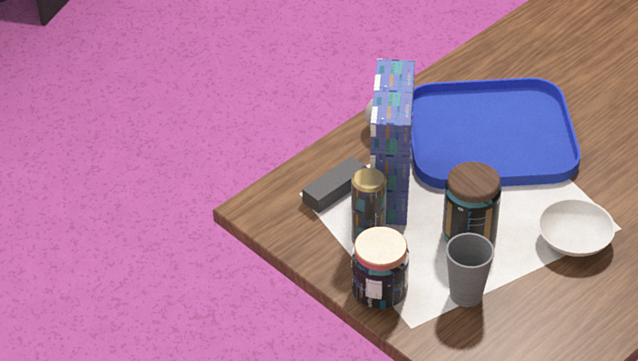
the jar near [380, 268] depth estimate = 7 feet
depth of the point at [521, 138] = 8 feet
sensor-to-box near [393, 132] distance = 7 feet
closer to camera (the point at [21, 257] vs the can near [368, 201]) = the can near [368, 201]
estimated 3D distance, the tray near [494, 130] to the box near [393, 132] = 1 foot
the point at [55, 67] or the point at [557, 245] in front = the point at [557, 245]
the tray near [494, 130] depth estimate = 8 feet
